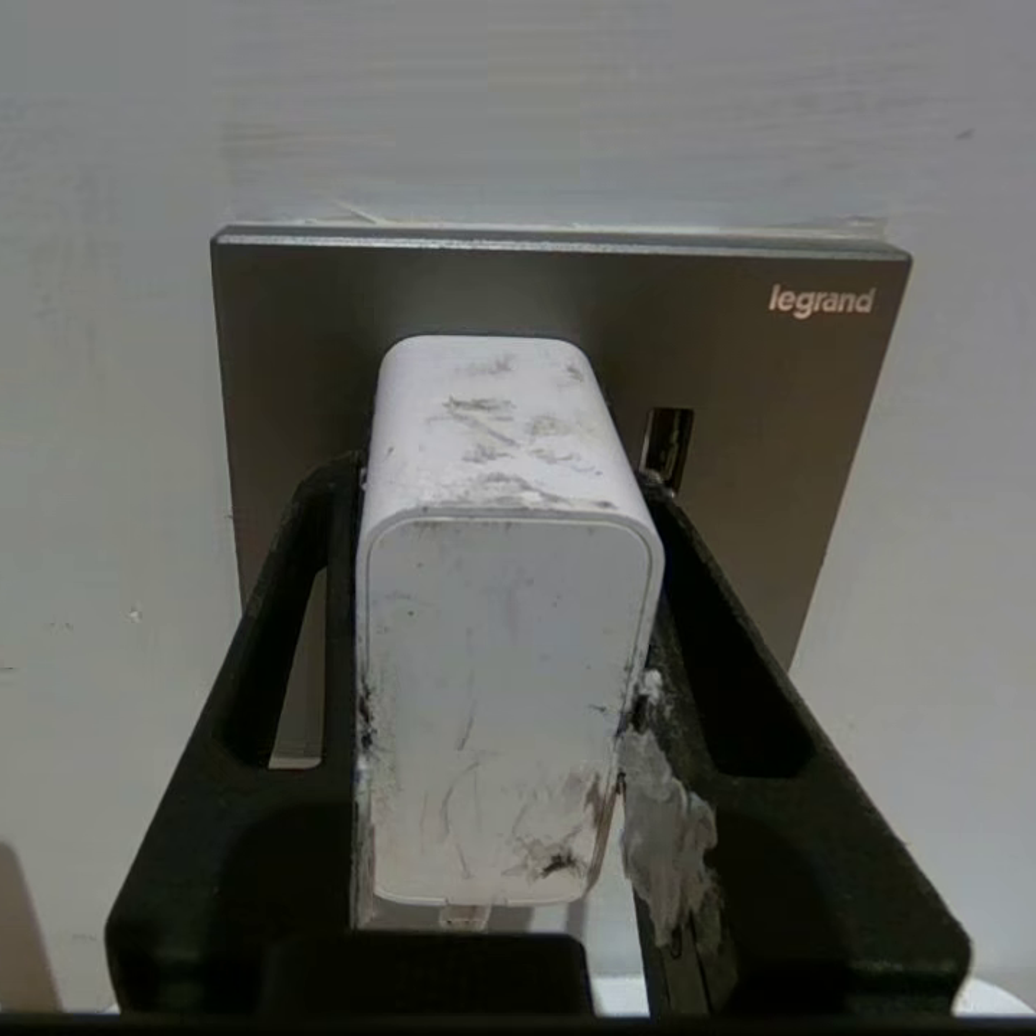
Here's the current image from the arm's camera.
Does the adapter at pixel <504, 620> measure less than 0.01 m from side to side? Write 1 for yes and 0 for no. 0
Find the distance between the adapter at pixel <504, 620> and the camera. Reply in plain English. In camera coordinates, the adapter at pixel <504, 620> has a depth of 9.6 cm.
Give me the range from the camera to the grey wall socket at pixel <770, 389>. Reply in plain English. The z-distance from the camera to the grey wall socket at pixel <770, 389> is 12.9 cm.
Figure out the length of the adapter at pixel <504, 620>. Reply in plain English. From one end to the other, the adapter at pixel <504, 620> is roughly 7.2 cm.
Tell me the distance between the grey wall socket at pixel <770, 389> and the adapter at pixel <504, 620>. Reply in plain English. In the real scene, the grey wall socket at pixel <770, 389> and the adapter at pixel <504, 620> are separated by 5.9 cm, point to point.
